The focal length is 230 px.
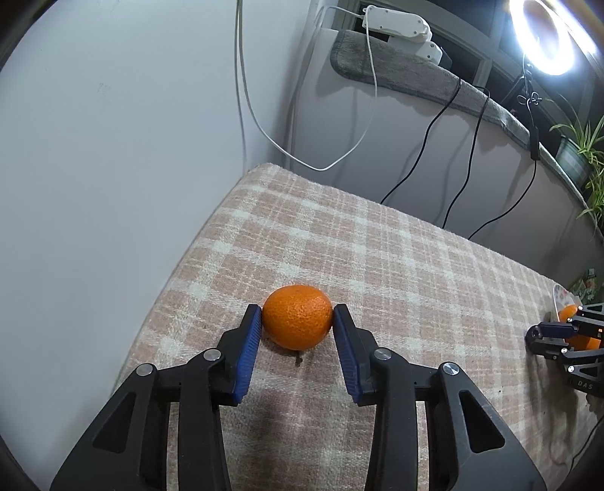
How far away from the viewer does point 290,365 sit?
4.67 inches

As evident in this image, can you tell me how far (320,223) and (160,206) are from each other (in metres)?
0.131

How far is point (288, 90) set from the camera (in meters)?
0.296

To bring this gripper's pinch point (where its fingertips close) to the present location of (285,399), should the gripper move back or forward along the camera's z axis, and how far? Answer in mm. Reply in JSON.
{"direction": "back", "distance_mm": 26}

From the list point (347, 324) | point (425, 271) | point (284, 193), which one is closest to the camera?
point (347, 324)

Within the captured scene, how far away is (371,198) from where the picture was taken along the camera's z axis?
43.9 centimetres

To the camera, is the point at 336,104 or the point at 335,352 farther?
the point at 336,104

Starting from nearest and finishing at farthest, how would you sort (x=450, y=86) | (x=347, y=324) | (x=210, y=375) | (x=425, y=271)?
1. (x=210, y=375)
2. (x=347, y=324)
3. (x=425, y=271)
4. (x=450, y=86)

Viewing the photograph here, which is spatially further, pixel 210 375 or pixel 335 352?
pixel 335 352

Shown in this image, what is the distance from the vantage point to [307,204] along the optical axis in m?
0.212

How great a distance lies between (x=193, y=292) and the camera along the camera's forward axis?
0.439 ft

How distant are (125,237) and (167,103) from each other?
67 mm

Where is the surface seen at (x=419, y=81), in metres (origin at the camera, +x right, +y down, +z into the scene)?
(0.191, -0.266, 0.252)

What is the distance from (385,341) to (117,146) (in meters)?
0.179

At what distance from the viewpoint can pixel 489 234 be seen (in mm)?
417

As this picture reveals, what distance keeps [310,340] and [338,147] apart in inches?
14.16

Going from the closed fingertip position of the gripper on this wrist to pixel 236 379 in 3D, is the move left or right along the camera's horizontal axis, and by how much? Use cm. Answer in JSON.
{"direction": "left", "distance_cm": 2.0}

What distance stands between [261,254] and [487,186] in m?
0.472

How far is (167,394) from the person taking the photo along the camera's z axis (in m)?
0.060

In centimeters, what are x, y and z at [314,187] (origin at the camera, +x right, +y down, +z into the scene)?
(1.7, -6.6, 23.3)

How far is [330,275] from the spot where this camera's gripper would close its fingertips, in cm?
4.5

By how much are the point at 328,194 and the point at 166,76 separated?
7.23 inches

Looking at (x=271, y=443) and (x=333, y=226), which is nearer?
(x=271, y=443)

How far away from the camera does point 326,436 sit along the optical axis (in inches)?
3.59

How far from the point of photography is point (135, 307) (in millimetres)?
103

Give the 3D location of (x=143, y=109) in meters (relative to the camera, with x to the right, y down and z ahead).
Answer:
(-0.066, -0.061, 0.069)

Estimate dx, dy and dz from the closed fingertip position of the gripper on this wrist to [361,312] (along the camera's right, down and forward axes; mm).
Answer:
(43, 7, 19)
